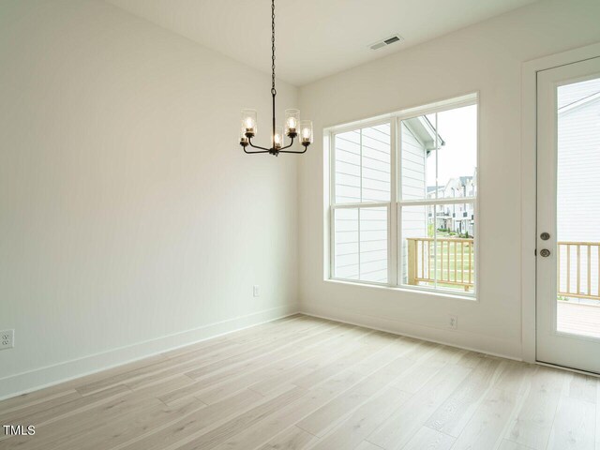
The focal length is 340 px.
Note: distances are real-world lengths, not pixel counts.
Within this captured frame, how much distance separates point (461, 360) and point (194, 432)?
222cm

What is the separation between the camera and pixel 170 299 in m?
3.25

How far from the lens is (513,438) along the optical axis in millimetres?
1854

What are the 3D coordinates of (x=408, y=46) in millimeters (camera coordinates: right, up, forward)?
(1117, 1842, 3484)

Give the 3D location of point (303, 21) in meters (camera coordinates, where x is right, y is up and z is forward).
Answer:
(0.03, 1.84, 3.05)

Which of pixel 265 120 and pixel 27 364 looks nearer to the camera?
pixel 27 364

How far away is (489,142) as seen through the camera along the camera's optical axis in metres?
3.03

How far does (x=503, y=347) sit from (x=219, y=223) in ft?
9.68

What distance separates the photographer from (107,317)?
284 centimetres

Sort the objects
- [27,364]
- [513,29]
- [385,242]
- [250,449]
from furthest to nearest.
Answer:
[385,242], [513,29], [27,364], [250,449]

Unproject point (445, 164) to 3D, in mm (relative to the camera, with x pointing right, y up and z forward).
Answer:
(1483, 615, 3436)

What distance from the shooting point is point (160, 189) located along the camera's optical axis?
317 centimetres

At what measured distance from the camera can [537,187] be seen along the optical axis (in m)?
2.79

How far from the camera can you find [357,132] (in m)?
4.17

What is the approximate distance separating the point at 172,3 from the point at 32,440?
3217 millimetres

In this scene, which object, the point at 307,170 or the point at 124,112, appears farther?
the point at 307,170

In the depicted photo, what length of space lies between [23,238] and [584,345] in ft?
14.0

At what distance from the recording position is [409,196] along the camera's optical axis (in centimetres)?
371

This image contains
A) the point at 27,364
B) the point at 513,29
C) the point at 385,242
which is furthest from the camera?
the point at 385,242

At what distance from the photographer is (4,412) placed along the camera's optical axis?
7.06 feet

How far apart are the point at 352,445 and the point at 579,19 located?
3.43m

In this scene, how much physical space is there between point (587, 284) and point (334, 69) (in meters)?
3.27
